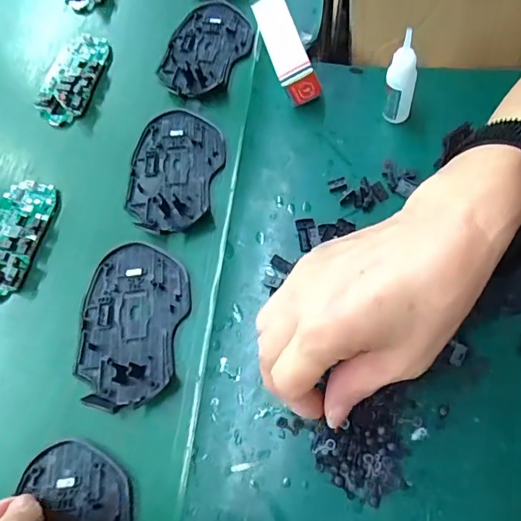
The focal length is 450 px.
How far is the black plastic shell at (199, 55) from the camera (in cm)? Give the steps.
Opposite edges: (236, 8), (173, 93)
Physical size ~ 9.7 cm
Apparent size = sqrt((236 - 173)**2 + (93 - 8)**2) = 106 px
Distance = focal length * physical size / apparent size = 450 * 9.7 / 106 = 41.2 cm
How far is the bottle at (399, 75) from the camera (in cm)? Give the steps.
Opposite edges: (411, 27), (391, 124)
Physical size ~ 7.3 cm
Apparent size = sqrt((411 - 391)**2 + (124 - 27)**2) = 99 px
Distance = focal length * physical size / apparent size = 450 * 7.3 / 99 = 33.2 cm
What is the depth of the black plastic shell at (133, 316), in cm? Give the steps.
Opposite edges: (152, 246), (111, 413)
Physical size ~ 11.7 cm
Apparent size = sqrt((152 - 111)**2 + (413 - 246)**2) = 172 px
Distance = focal length * physical size / apparent size = 450 * 11.7 / 172 = 30.6 cm
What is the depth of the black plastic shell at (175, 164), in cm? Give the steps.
Opposite edges: (194, 114), (153, 232)
Physical size ~ 9.9 cm
Apparent size = sqrt((194 - 153)**2 + (232 - 114)**2) = 125 px
Distance = focal length * physical size / apparent size = 450 * 9.9 / 125 = 35.6 cm
